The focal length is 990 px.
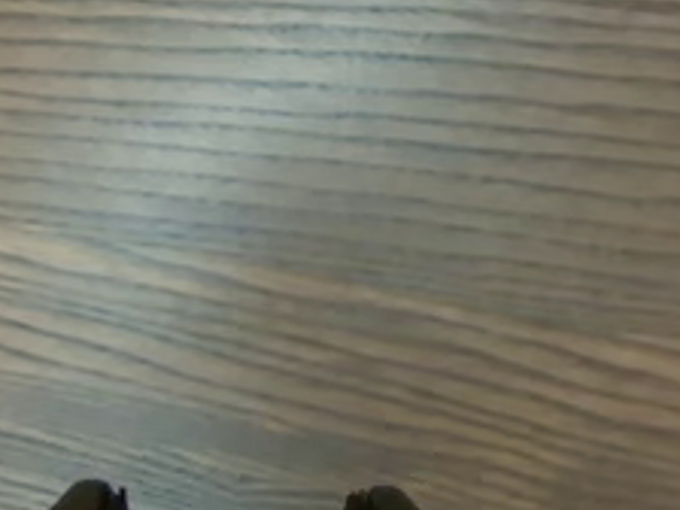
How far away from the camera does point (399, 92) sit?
1.125 ft

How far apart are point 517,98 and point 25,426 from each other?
0.207 metres

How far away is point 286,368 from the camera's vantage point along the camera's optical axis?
349 mm

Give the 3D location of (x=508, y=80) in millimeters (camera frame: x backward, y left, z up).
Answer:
(-345, -57, 61)

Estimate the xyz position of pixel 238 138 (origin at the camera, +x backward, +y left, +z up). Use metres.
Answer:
(-0.341, 0.036, 0.041)

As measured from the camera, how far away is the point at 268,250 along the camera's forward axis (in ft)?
1.131

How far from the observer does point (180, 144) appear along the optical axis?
1.113 feet

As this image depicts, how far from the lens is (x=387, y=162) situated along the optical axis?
34.5 cm

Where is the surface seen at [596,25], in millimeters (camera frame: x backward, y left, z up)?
(-345, -87, 79)

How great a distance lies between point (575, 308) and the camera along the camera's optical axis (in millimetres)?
354

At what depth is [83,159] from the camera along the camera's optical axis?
1.107 feet

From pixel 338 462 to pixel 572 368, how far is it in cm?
8.7

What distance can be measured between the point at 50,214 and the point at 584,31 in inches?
7.72

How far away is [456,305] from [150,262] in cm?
10.8

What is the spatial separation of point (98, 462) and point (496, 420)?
0.140 meters

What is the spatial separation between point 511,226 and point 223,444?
0.414 feet

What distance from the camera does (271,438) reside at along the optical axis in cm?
35.1

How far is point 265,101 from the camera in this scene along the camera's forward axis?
1.115 ft
